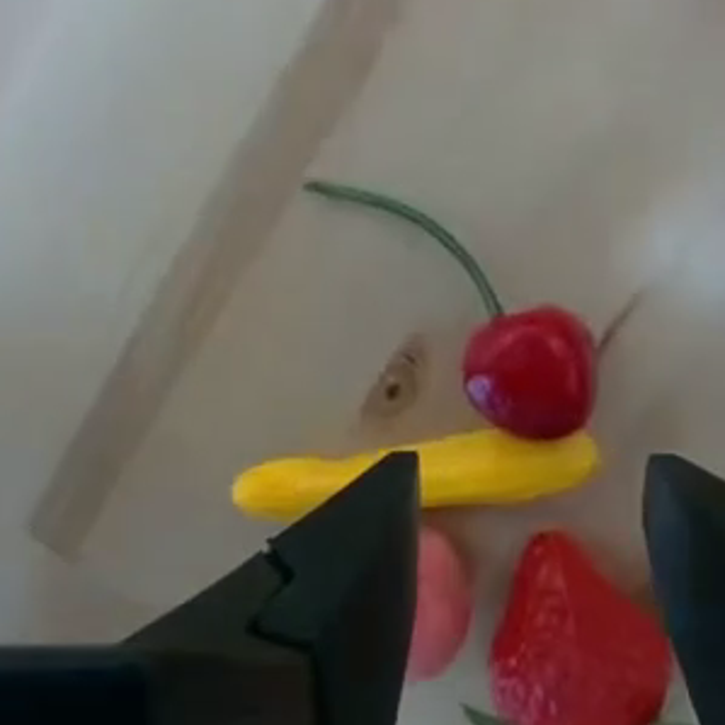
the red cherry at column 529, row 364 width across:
0.9 inches
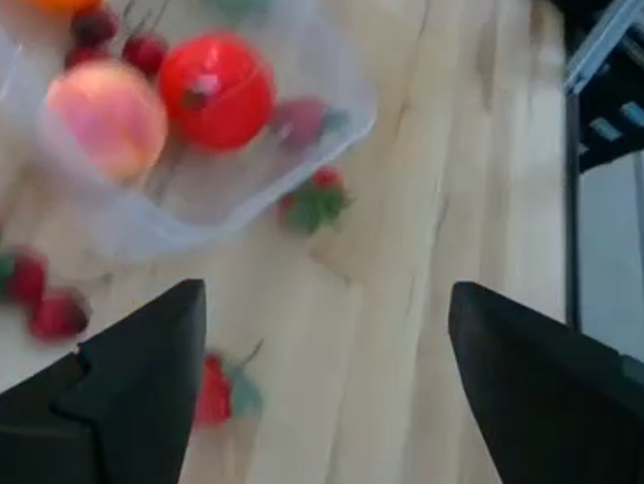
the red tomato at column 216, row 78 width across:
2.1 inches
